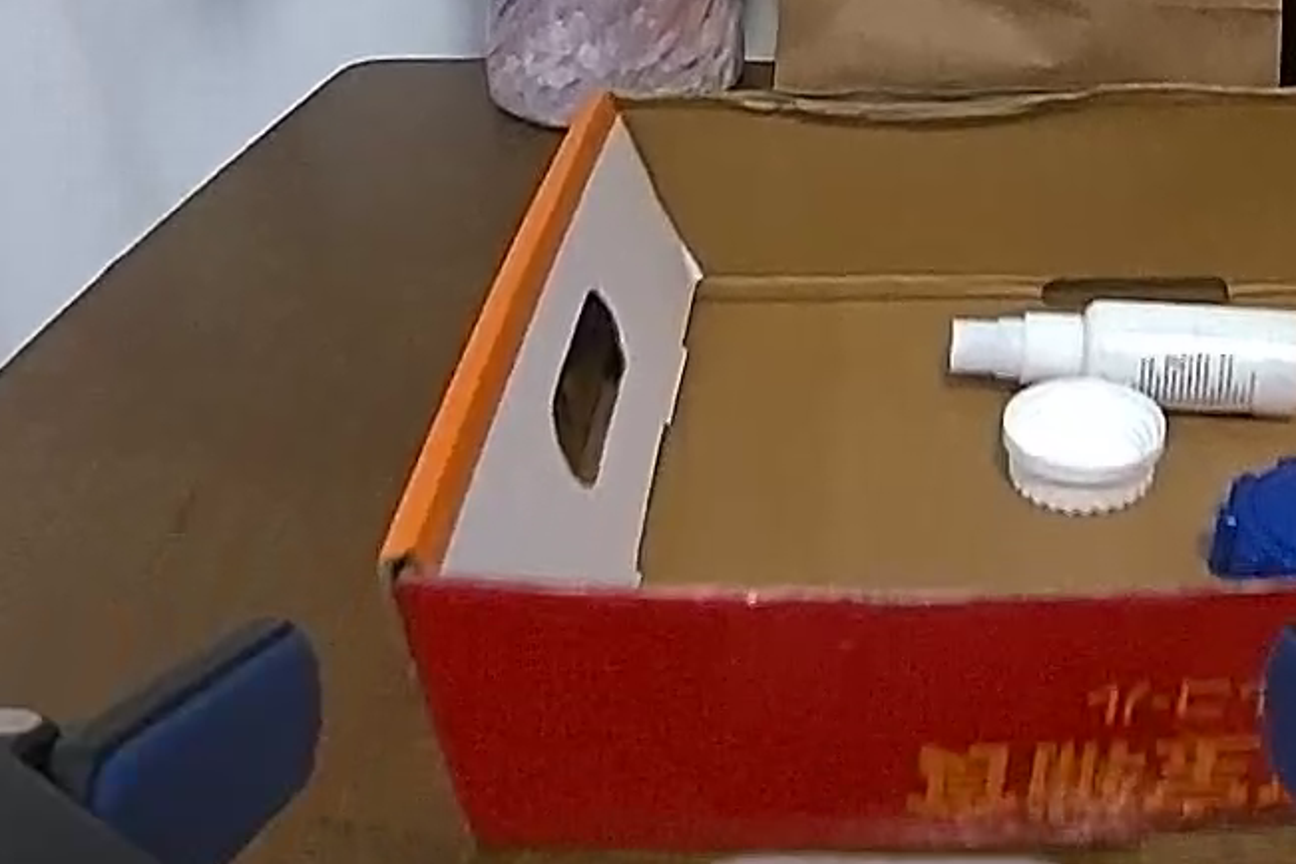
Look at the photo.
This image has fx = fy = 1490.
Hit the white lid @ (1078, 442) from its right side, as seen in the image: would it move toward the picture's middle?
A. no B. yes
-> B
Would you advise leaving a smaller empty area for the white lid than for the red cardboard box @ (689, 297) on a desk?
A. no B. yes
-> B
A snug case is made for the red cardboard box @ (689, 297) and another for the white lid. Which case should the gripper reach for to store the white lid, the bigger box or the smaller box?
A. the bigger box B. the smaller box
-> B
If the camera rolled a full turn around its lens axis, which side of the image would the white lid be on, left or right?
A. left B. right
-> B
